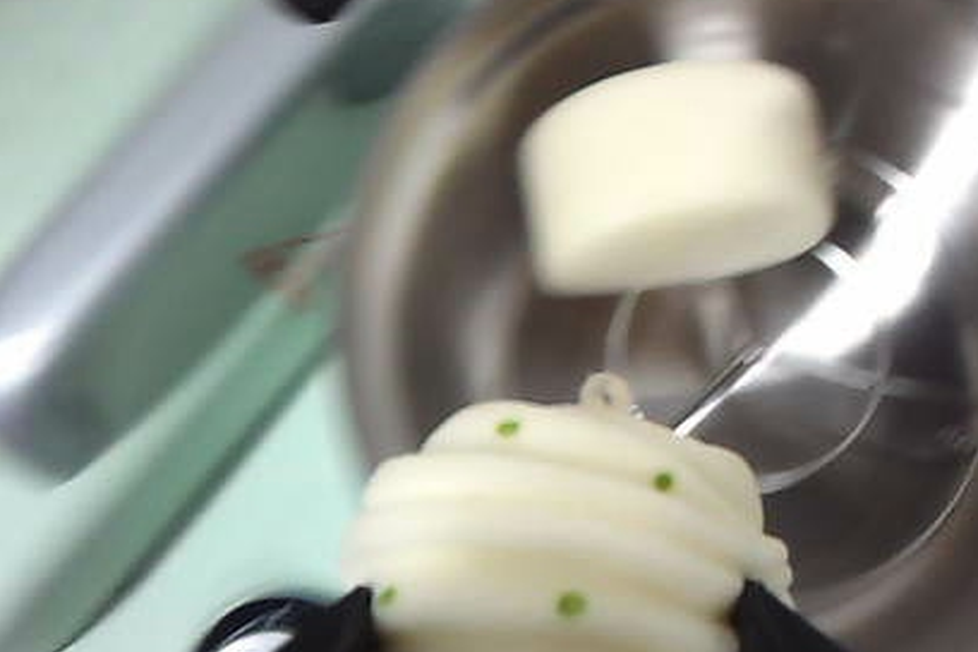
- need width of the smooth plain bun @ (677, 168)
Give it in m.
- Approx. 0.045 metres.
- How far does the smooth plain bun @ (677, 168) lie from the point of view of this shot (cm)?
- Approx. 20.9 centimetres.
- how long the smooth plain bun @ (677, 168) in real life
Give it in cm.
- Approx. 6.3 centimetres.
